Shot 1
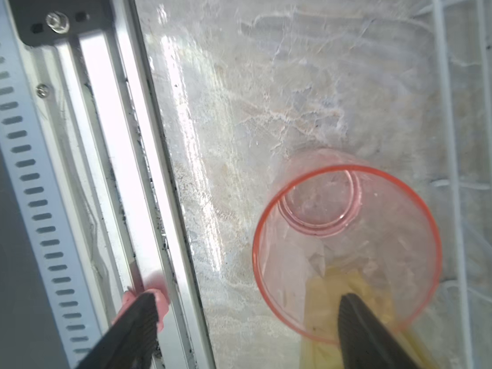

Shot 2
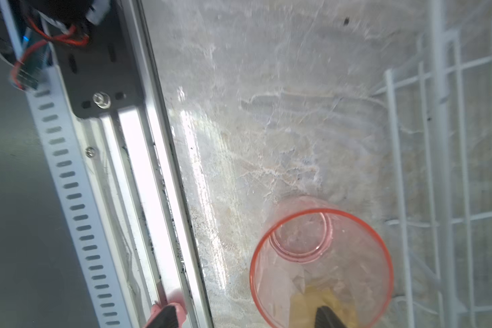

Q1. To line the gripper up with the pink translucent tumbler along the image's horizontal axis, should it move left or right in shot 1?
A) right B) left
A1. A)

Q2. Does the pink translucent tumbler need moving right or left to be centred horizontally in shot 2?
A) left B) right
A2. A)

